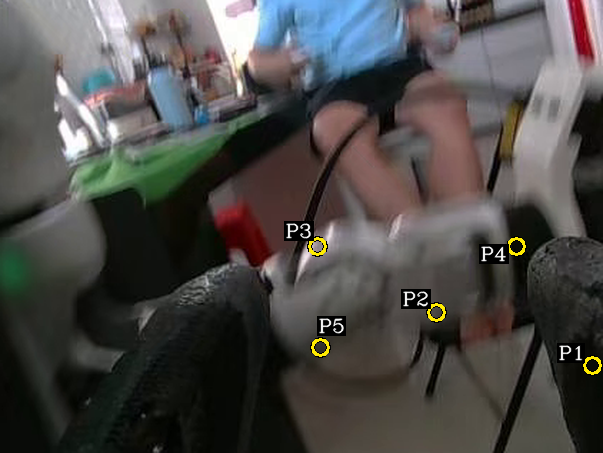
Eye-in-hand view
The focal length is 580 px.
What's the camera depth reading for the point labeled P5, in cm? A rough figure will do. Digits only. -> 31
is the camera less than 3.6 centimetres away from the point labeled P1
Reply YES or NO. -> NO
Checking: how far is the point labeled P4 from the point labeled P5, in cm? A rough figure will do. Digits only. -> 11
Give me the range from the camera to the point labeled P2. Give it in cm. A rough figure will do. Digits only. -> 29
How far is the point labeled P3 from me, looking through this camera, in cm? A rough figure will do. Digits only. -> 31
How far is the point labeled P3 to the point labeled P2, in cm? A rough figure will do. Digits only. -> 7
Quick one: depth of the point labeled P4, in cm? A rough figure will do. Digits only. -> 26
